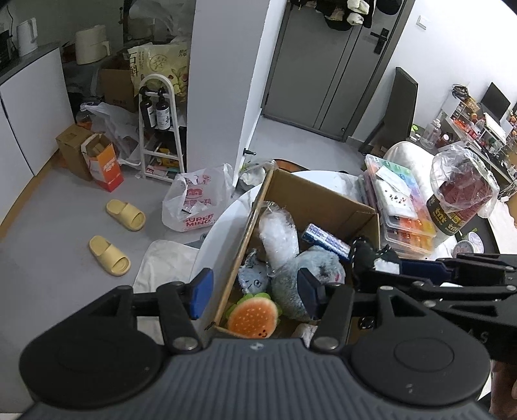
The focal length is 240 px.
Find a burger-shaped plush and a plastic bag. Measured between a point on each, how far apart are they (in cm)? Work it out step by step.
Burger-shaped plush: pixel (254, 318), depth ≈ 23.6 cm
Plastic bag: pixel (196, 199), depth ≈ 105.8 cm
Difference in the image plane ≈ 32.1 cm
Depth difference = 105.8 - 23.6 = 82.2 cm
Distance = √(difference in the image plane² + depth difference²) = √(32.1² + 82.2²) = 88.2 cm
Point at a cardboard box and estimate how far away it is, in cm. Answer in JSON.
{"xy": [97, 151], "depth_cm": 99.0}
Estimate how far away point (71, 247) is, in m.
0.929
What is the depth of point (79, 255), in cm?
92.3
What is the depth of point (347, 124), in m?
1.770
